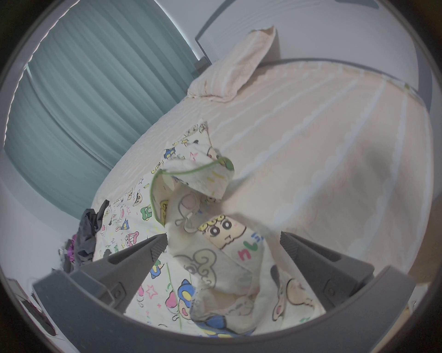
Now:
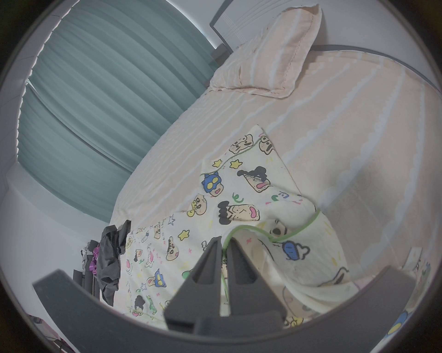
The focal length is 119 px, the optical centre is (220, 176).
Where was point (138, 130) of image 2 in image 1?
[121, 129]
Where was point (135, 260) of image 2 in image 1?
[110, 223]
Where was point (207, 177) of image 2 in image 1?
[167, 151]
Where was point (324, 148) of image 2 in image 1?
[233, 125]
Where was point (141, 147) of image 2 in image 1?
[122, 146]
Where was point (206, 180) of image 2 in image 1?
[166, 153]
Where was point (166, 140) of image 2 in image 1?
[146, 137]
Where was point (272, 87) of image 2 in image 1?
[223, 95]
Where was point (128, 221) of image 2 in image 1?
[107, 201]
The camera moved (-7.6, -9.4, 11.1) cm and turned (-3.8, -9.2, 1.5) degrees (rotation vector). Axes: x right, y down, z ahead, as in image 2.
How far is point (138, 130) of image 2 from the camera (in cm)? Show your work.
Match in image 1: (121, 129)
Lens distortion: too large to triangulate
Estimated depth ≈ 112.2 cm
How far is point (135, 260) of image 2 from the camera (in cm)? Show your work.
Match in image 1: (110, 223)
Lens distortion: too large to triangulate
Estimated depth ≈ 25.9 cm
